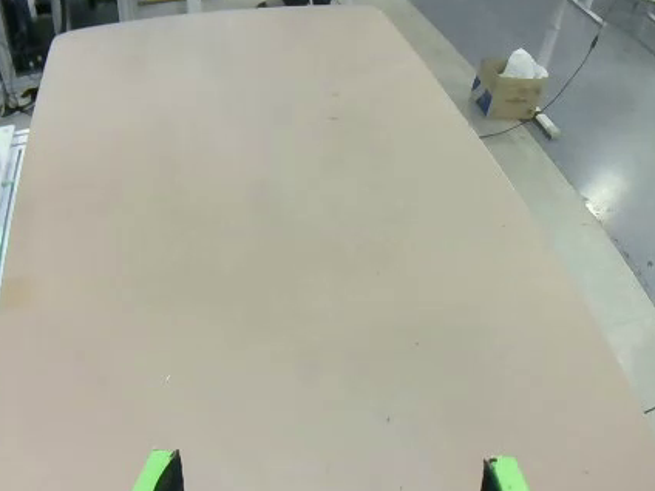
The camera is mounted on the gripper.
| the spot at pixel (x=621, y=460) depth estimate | 43.4 cm |
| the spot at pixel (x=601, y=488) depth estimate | 41.5 cm |
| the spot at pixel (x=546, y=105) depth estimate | 255.6 cm |
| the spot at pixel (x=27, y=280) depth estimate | 51.3 cm |
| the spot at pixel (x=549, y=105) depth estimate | 255.9 cm |
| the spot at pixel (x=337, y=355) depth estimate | 48.7 cm |
